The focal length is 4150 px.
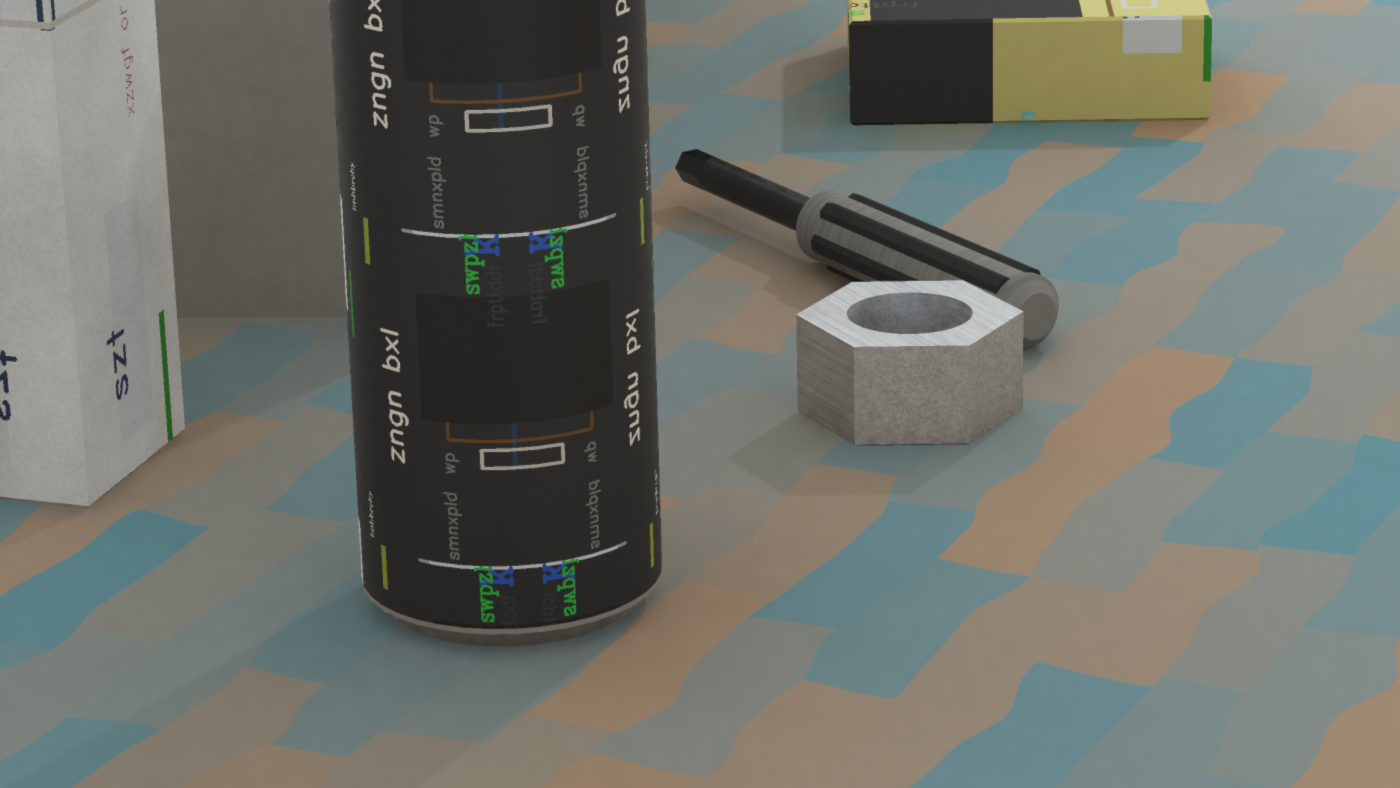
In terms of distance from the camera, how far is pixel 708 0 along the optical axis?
1.116 meters

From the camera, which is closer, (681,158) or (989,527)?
(989,527)

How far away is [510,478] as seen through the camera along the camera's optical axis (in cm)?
70.0

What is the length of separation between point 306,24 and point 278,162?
1.21 inches

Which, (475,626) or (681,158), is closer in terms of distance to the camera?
(475,626)

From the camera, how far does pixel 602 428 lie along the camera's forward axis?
704 millimetres

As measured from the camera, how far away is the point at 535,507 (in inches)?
27.68

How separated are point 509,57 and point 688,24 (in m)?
0.422

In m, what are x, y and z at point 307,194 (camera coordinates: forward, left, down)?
(0.871, 0.082, -0.042)

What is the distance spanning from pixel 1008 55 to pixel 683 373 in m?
0.188

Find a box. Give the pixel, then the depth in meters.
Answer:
[1028,61], 0.996 meters

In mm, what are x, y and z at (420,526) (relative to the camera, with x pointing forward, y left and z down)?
(708, 48, 23)

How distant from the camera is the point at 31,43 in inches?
29.51

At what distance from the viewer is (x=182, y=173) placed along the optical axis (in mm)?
871

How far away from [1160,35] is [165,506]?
0.318 m

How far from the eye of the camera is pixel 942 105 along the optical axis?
100.0cm

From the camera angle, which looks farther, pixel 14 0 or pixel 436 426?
pixel 14 0

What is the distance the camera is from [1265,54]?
105.4cm
